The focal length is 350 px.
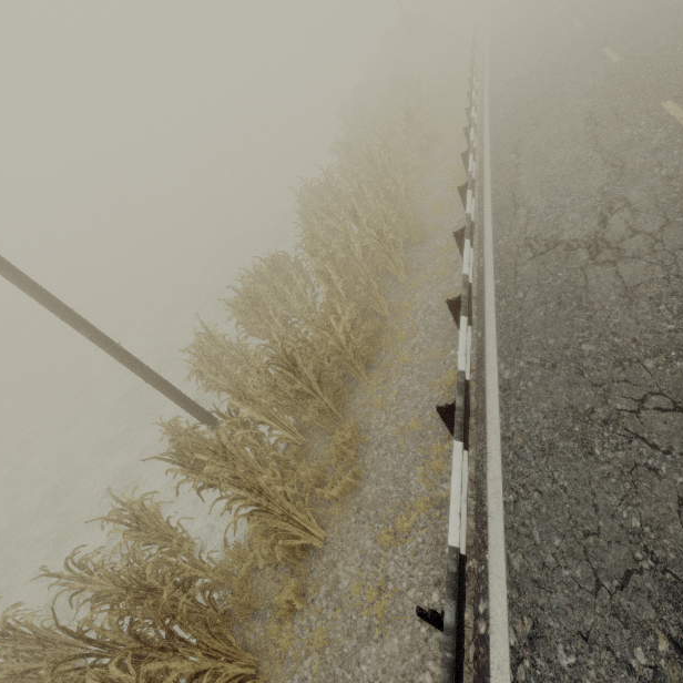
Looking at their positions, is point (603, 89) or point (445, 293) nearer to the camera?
point (445, 293)

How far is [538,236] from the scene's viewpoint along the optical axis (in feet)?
22.0

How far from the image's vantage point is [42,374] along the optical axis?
24963mm

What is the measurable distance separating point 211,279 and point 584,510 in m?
18.1

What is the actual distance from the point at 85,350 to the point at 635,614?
2745 cm

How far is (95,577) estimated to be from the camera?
5859mm

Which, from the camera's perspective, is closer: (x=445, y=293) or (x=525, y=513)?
(x=525, y=513)

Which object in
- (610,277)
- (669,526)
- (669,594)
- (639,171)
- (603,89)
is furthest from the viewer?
(603,89)

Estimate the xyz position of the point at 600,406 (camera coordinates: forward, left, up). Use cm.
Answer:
(409, -297, -74)

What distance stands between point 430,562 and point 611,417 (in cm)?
260

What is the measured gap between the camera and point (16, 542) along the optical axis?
33.8 feet

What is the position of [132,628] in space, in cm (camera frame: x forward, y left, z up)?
(472, 276, -377)

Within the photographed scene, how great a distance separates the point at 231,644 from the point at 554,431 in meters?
4.80

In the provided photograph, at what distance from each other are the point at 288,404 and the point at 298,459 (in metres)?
0.98

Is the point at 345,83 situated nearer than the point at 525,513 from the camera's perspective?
No

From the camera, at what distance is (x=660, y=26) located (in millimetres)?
10275

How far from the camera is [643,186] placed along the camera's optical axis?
610cm

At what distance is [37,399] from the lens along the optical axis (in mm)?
20770

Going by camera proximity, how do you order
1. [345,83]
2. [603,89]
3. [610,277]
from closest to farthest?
[610,277] → [603,89] → [345,83]

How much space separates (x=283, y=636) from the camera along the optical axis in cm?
436

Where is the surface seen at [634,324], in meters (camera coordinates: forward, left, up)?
(4.53, -3.73, 0.22)

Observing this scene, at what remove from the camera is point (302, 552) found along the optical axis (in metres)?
4.81

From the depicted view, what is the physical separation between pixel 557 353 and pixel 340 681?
15.2 ft
